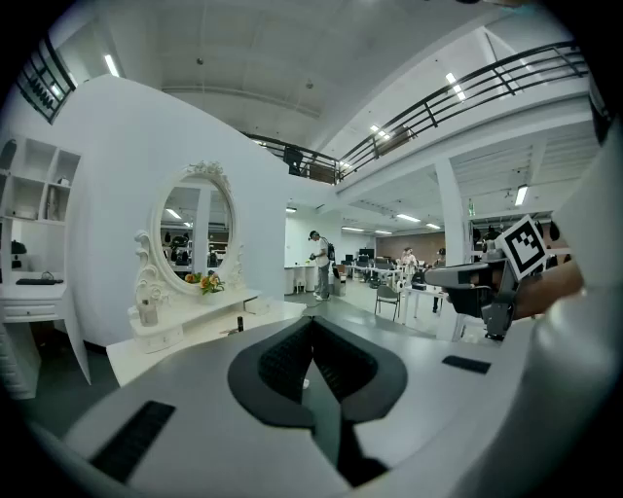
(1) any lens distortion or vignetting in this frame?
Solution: Yes, it's a wide fisheye view with strong curvature and black corners.
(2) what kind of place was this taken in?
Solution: A large, open indoor workspace with white walls and a railed upper level.
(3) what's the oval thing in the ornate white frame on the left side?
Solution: a vanity mirror
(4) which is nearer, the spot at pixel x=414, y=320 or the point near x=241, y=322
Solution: point near x=241, y=322
